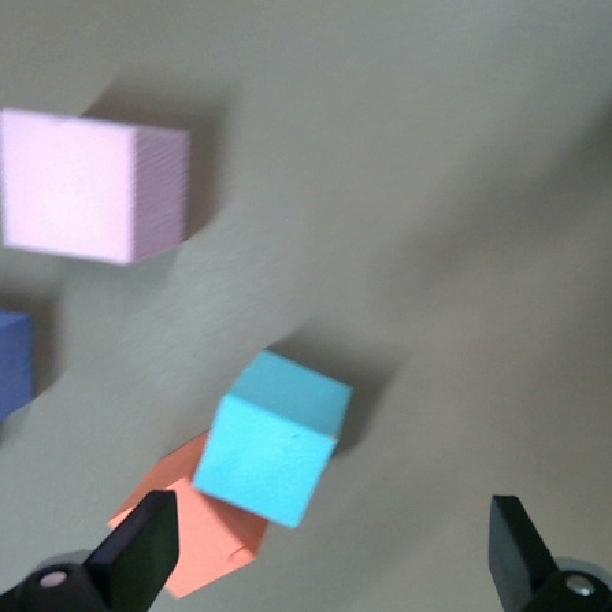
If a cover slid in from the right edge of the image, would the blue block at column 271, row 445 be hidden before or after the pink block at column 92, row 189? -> Before
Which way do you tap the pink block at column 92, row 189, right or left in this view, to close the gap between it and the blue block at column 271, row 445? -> Right
